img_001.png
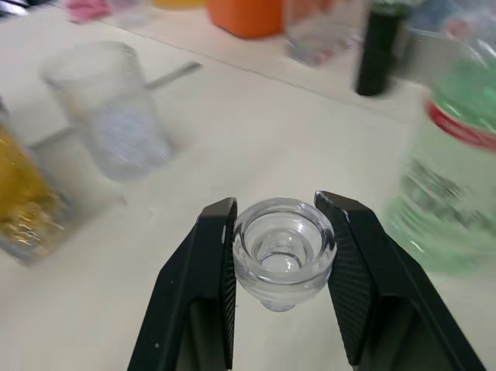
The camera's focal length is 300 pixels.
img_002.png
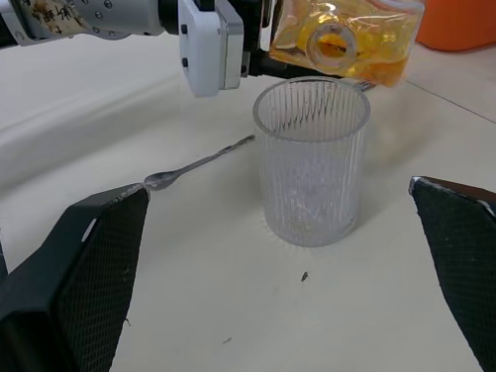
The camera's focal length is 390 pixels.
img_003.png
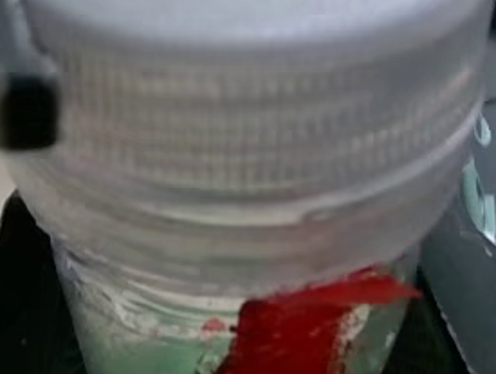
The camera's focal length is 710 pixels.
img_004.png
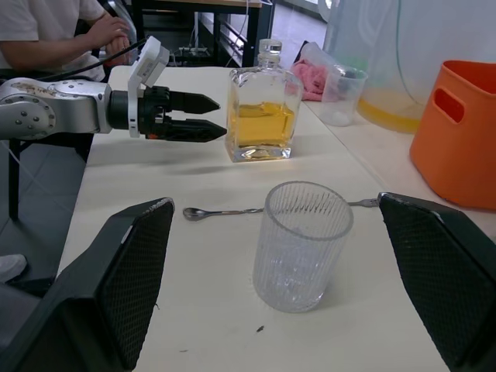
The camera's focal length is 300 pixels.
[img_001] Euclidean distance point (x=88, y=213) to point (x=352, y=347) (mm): 234
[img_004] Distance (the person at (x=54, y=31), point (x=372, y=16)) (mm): 931
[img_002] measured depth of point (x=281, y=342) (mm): 225
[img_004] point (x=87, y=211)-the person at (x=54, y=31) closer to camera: point (x=87, y=211)
